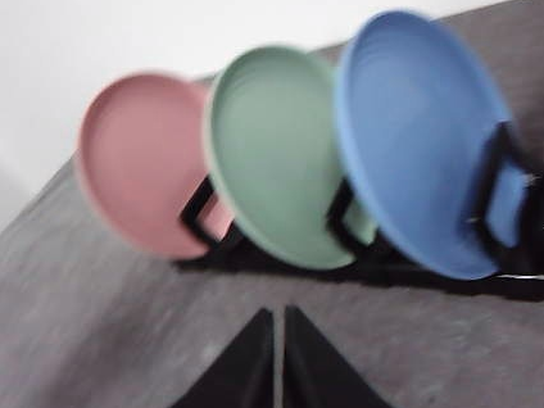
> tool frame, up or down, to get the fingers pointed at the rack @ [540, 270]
Down
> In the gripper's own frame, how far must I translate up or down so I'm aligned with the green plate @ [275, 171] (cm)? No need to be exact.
Down 9 cm
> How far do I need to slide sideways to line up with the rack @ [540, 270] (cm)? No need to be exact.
Right 18 cm
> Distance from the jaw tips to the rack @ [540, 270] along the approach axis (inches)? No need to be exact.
9 in
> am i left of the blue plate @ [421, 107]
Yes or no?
Yes
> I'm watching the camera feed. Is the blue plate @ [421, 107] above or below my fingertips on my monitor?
Above
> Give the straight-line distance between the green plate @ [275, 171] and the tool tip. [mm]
358 mm
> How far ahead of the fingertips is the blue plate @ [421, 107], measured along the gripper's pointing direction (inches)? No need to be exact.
13 in
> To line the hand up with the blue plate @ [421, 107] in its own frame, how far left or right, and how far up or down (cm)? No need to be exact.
Right 11 cm / down 3 cm
